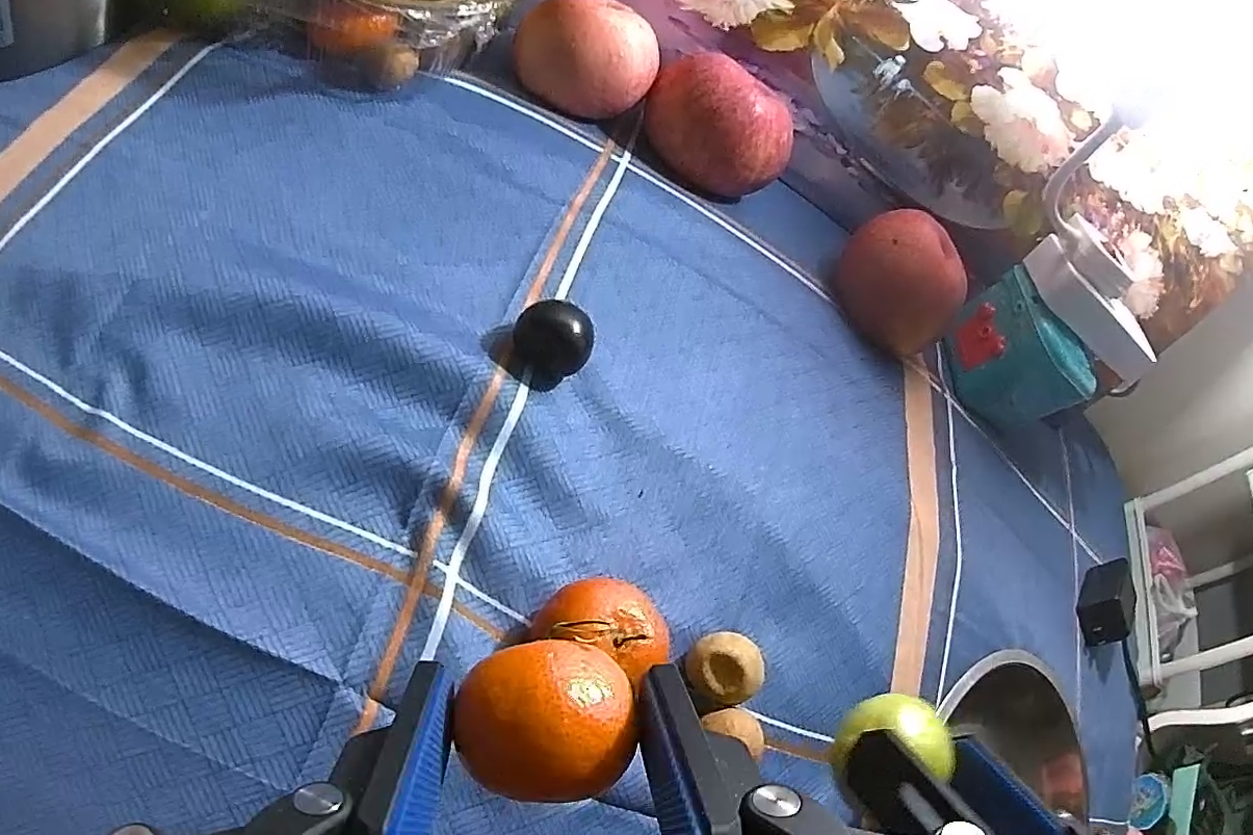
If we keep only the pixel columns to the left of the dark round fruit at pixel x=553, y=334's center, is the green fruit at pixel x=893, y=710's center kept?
No.
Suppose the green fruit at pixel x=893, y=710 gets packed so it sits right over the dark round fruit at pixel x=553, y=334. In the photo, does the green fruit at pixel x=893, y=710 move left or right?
Left.
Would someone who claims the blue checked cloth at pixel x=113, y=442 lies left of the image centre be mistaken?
No.
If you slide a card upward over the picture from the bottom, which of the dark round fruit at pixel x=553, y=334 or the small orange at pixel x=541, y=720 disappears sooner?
The small orange.
